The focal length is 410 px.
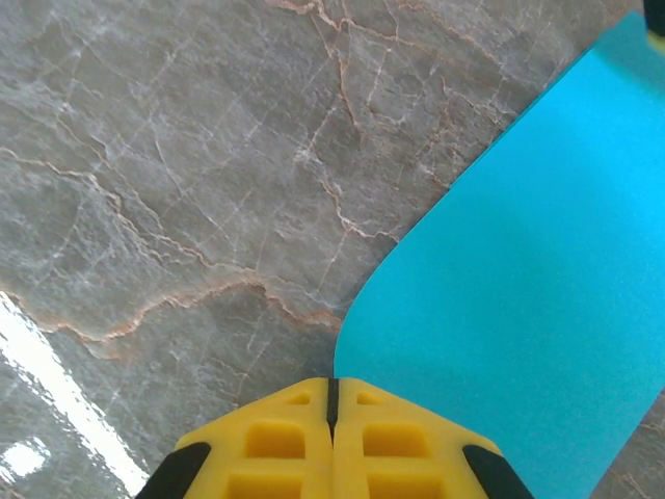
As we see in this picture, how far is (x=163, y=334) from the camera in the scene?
0.112m

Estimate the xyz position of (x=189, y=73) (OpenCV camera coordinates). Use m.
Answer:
(-0.046, -0.054, 0.125)

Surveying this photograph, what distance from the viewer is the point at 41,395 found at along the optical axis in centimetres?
10.5

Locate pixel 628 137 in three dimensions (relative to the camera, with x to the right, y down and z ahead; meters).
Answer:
(0.104, -0.039, 0.143)

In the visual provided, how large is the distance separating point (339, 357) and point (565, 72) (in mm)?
131

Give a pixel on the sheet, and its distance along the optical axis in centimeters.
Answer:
(520, 250), 13.1 centimeters

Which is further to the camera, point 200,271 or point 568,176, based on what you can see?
point 568,176

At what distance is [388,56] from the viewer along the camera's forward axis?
0.452ft

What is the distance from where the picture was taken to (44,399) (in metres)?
0.105

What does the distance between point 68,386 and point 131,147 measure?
6.8 centimetres

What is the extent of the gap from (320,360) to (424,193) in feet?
0.202

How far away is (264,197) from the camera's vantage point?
4.84 inches

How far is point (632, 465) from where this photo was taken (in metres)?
0.128

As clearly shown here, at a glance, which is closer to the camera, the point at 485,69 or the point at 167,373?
the point at 167,373

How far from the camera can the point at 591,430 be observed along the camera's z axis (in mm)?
127

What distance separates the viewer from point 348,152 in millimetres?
130

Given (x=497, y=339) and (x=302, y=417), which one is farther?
(x=497, y=339)

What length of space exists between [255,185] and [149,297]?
0.144ft
